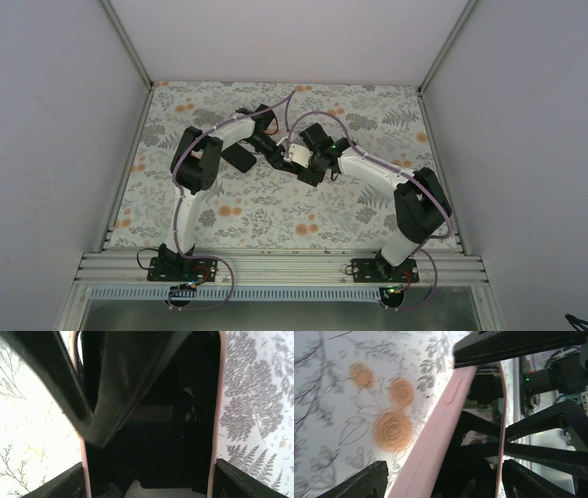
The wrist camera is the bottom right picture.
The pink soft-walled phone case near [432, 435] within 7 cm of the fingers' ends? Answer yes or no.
Yes.
